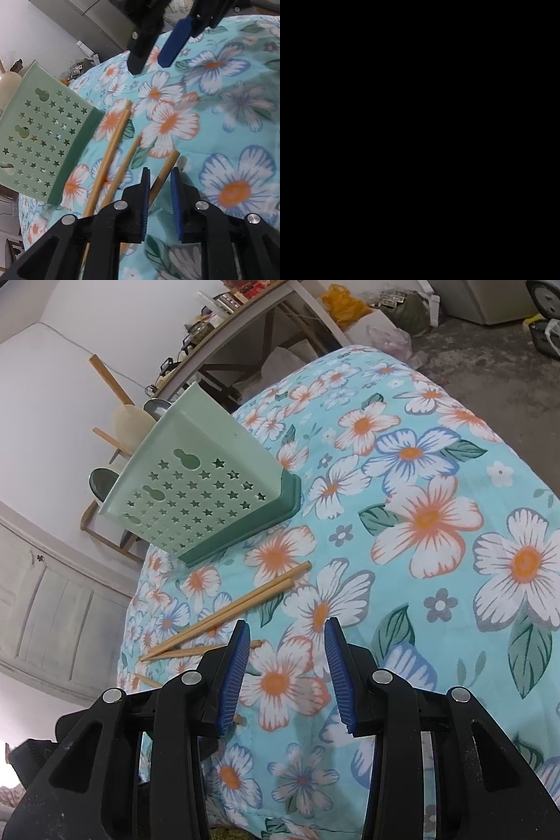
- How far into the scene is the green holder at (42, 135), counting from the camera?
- ~215 mm
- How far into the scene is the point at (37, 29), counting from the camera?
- ~1535 mm
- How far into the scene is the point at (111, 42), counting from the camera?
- ~1698 mm
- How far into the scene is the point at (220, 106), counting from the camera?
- ~121 mm
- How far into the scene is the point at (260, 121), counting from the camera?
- ~95 mm
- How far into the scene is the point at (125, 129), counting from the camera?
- ~195 mm
